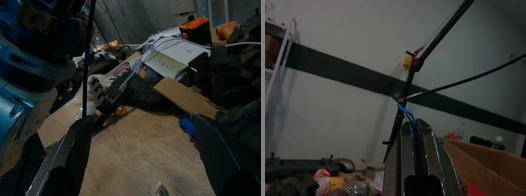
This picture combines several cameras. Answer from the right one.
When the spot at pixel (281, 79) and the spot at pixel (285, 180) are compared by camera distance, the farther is the spot at pixel (281, 79).
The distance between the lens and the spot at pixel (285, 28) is 43.3 inches.
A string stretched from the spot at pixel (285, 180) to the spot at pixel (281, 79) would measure 41.3 inches.
